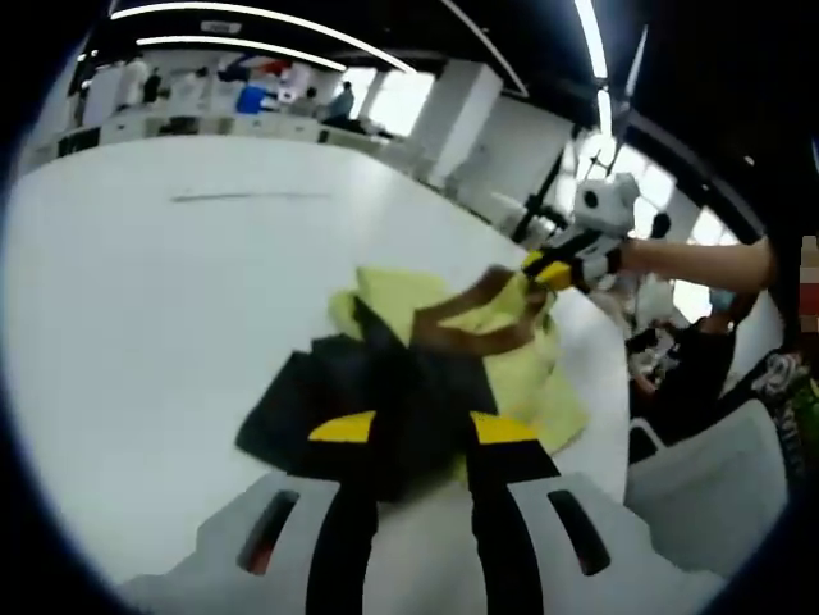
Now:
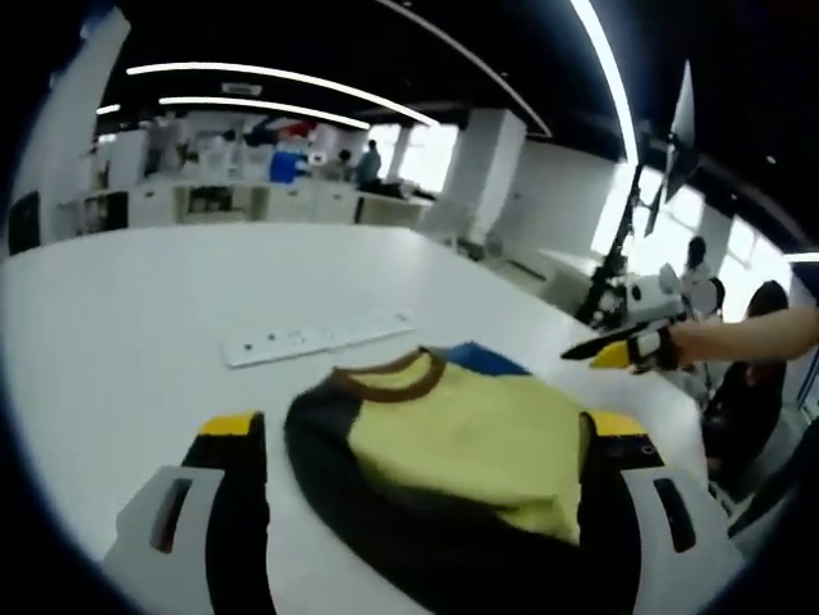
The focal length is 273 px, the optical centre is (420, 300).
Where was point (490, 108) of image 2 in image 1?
[468, 60]
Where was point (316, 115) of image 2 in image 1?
[292, 55]
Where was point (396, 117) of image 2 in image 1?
[373, 61]
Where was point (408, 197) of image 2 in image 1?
[373, 135]
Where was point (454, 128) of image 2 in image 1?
[430, 77]
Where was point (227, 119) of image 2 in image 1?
[202, 57]
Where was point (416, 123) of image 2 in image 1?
[392, 69]
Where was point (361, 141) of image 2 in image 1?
[335, 82]
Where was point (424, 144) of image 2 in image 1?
[397, 89]
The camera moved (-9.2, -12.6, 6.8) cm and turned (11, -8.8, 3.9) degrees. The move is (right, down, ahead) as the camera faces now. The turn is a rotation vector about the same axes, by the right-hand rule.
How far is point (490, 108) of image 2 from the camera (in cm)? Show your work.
Same point in image 1: (468, 60)
Lens distortion: too large to triangulate
Estimated depth ≈ 348.9 cm
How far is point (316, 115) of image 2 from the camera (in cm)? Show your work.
Same point in image 1: (292, 55)
Lens distortion: too large to triangulate
Estimated depth ≈ 471.9 cm
